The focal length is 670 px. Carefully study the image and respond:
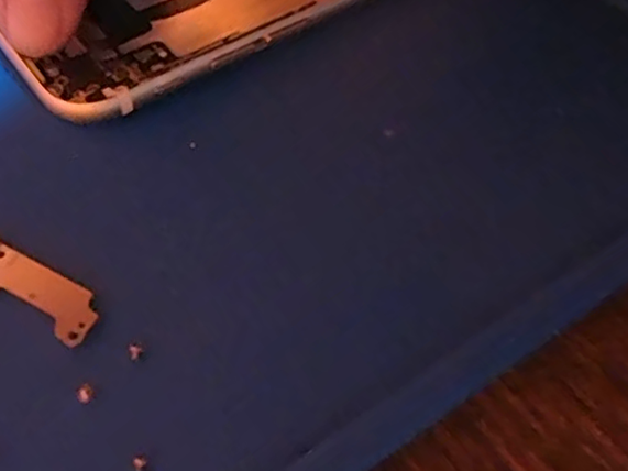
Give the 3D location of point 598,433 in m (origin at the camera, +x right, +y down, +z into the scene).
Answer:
(0.037, 0.026, 0.096)

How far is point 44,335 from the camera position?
9.0 cm

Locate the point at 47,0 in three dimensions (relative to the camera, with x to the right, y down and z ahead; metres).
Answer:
(-0.046, -0.041, 0.111)

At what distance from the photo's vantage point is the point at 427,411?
9.2 cm

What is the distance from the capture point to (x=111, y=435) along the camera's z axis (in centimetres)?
8.4

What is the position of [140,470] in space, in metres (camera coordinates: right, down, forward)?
(-0.022, 0.029, 0.081)

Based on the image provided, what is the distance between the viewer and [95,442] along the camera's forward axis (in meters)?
0.08

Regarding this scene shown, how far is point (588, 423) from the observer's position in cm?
9.7

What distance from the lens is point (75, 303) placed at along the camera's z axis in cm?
9.3

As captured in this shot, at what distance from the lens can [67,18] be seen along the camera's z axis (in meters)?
0.11

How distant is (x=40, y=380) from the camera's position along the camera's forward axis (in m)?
0.09

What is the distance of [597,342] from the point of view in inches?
4.09
